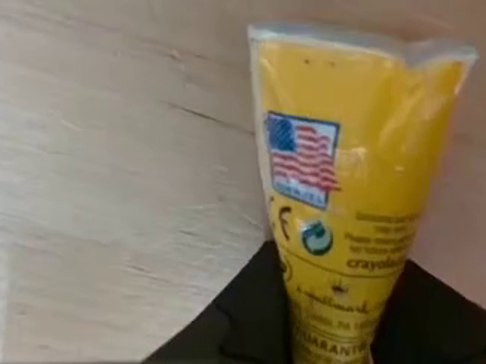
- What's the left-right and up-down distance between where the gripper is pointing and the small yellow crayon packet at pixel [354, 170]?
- Right by 0.0 cm, up by 3.1 cm.
